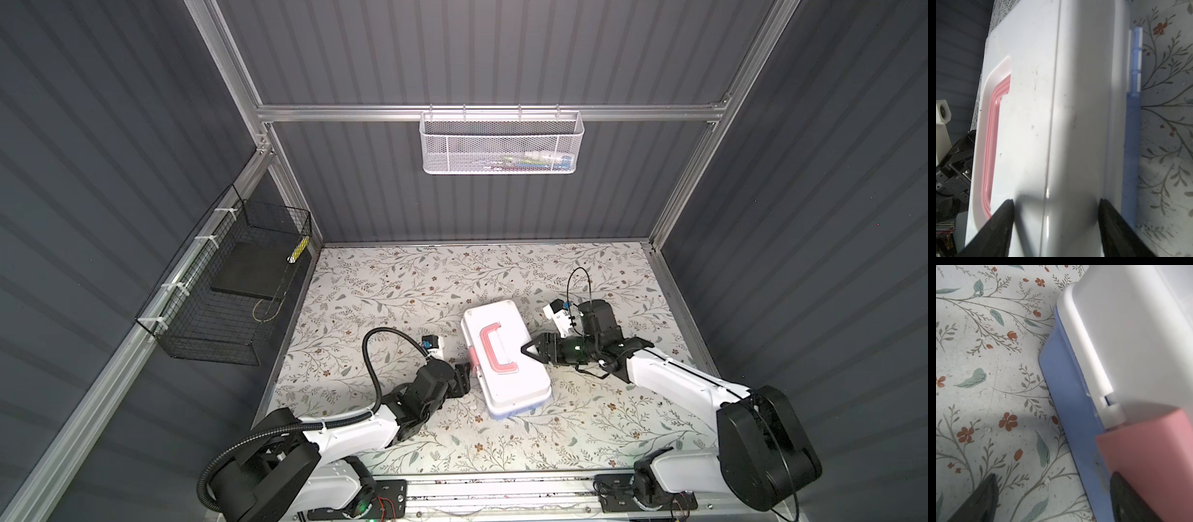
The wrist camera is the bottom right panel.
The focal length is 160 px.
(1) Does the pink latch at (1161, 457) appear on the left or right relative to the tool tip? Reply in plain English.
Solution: Right, no doubt.
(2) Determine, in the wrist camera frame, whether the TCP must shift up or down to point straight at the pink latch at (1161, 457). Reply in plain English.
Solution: Up from the camera's view.
